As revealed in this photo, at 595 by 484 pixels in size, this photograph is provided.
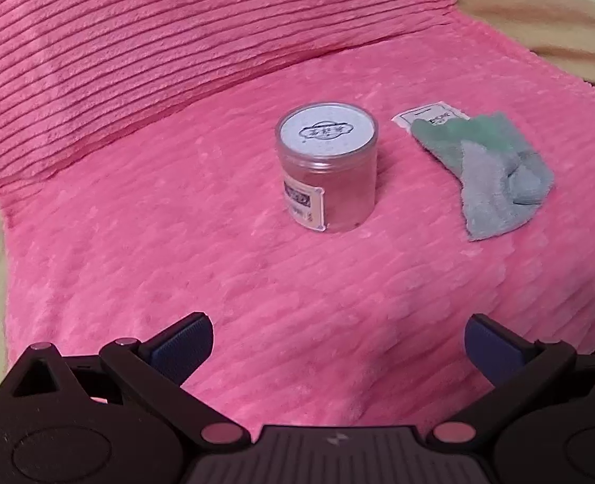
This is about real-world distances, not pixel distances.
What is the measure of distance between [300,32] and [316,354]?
19.08 inches

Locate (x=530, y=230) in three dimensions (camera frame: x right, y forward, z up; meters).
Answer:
(0.209, 0.313, 0.009)

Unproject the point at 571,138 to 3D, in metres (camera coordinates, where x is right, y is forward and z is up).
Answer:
(0.329, 0.384, 0.125)

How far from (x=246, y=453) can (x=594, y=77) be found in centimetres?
70.6

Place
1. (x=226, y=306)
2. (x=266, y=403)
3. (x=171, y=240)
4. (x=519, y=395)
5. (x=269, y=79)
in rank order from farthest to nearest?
(x=269, y=79), (x=171, y=240), (x=226, y=306), (x=266, y=403), (x=519, y=395)

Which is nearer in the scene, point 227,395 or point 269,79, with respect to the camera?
point 227,395

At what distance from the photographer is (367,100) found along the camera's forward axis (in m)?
0.479

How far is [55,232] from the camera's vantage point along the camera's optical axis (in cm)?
42.3

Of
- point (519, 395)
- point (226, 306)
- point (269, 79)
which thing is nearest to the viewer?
point (519, 395)

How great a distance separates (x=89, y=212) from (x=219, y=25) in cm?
30.5

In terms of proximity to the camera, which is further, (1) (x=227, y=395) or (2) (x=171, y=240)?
(2) (x=171, y=240)

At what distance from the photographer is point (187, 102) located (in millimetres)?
540

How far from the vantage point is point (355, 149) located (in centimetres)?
29.7

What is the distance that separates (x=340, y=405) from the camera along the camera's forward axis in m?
0.252

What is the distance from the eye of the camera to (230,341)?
0.971 feet

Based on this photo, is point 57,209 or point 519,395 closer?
point 519,395

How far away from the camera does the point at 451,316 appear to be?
0.278m

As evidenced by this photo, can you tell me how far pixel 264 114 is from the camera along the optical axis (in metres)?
0.493

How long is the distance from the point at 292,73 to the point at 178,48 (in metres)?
0.177

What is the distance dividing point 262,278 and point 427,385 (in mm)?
156

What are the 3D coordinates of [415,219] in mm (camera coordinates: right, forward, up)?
(106, 345, 20)

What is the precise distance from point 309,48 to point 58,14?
0.382 metres

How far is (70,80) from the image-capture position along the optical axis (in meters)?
0.430
